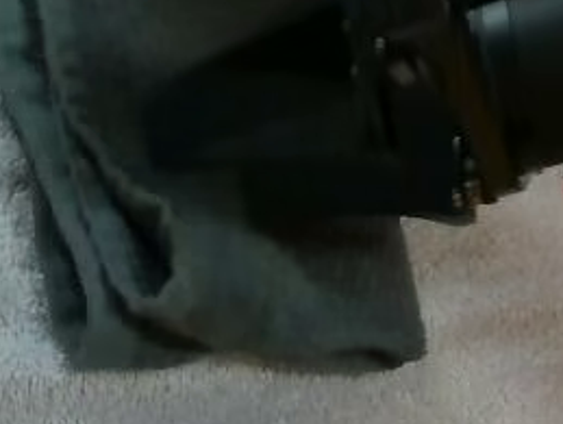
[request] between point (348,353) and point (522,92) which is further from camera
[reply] point (348,353)
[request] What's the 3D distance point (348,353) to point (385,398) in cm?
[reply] 2.4
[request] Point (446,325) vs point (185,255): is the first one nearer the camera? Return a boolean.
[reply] false
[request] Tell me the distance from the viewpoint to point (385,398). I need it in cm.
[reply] 45.2
